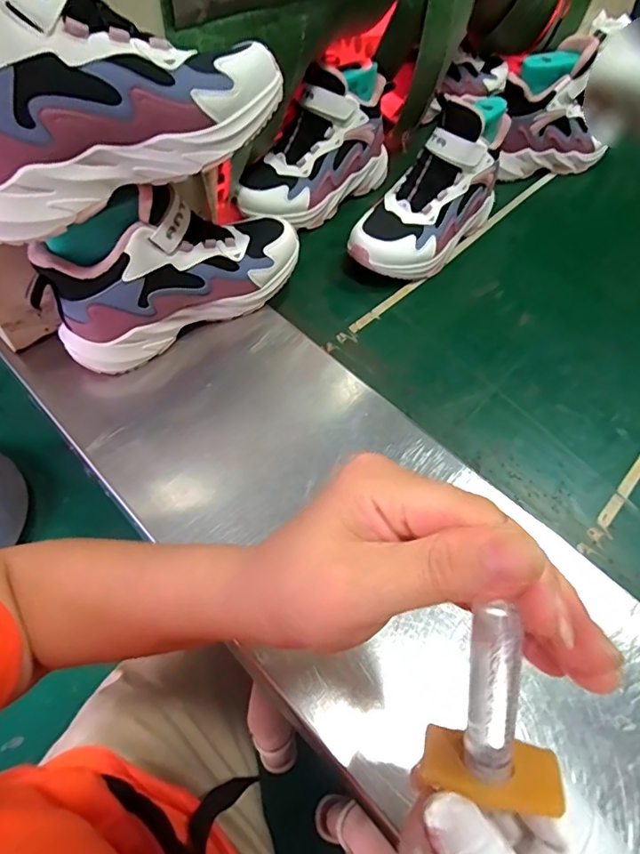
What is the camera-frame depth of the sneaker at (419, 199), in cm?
59.4
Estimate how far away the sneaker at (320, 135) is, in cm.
62.6
